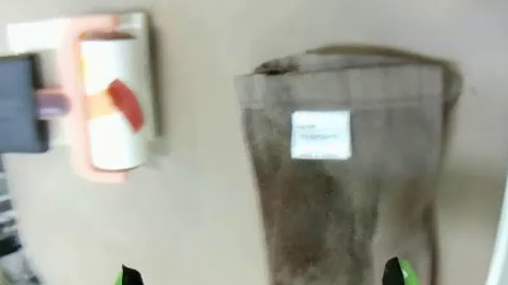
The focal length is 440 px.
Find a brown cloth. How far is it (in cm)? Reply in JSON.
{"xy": [338, 217], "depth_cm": 24.6}
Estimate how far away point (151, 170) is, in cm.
39.6
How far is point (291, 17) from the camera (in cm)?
26.1
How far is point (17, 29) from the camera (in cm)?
34.1
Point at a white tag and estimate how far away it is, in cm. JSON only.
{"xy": [320, 133], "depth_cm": 23.8}
